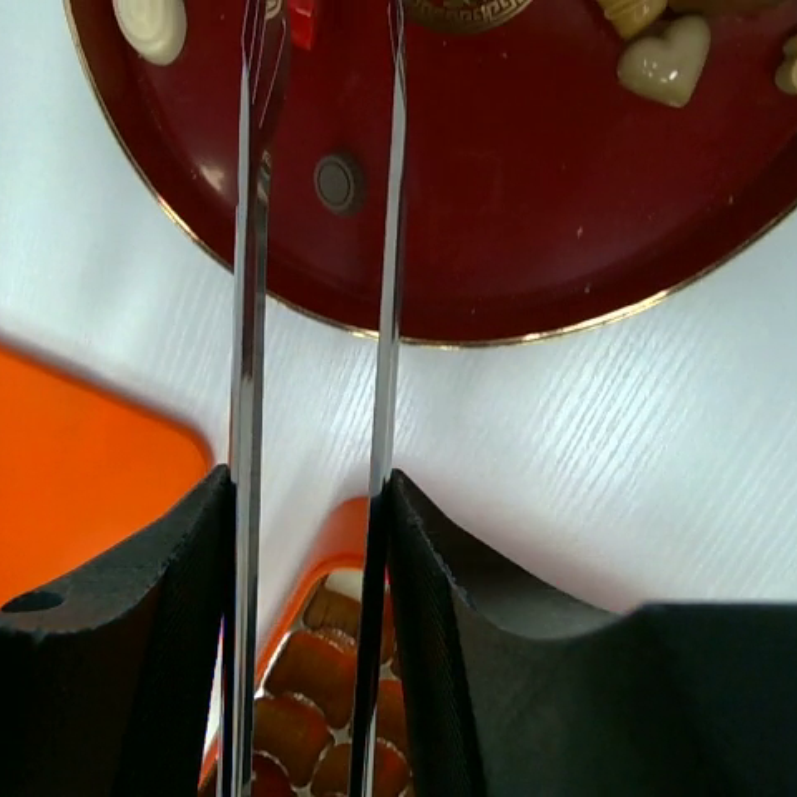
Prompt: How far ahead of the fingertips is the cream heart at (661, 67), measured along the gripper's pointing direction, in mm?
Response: 149 millimeters

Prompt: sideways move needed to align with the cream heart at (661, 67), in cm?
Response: 12 centimeters right

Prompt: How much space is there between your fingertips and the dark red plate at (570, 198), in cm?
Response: 17 centimeters

